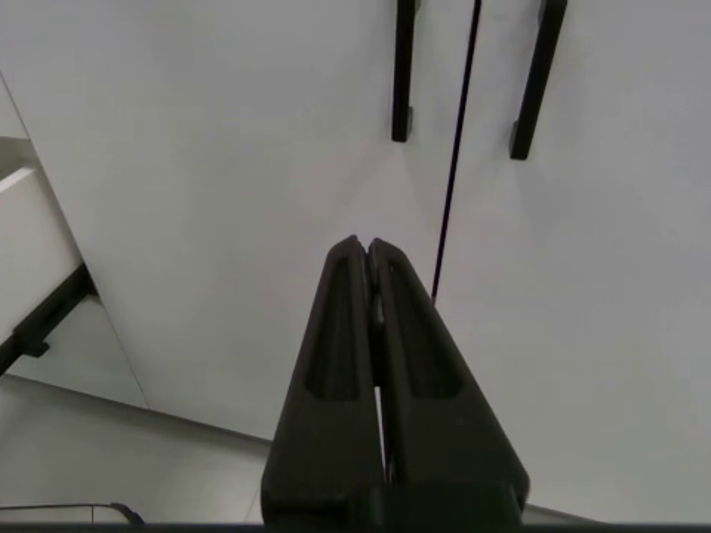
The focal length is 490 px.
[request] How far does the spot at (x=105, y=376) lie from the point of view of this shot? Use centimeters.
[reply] Its depth is about 69.5cm.
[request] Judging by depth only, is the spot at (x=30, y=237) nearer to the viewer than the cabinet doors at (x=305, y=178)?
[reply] Nope
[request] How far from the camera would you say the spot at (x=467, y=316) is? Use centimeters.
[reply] 46.7cm from the camera.
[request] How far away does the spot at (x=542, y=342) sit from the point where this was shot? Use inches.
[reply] I'd say 18.4in.
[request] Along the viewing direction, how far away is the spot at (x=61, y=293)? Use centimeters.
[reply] 53.2cm.
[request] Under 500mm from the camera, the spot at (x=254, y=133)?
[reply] Yep
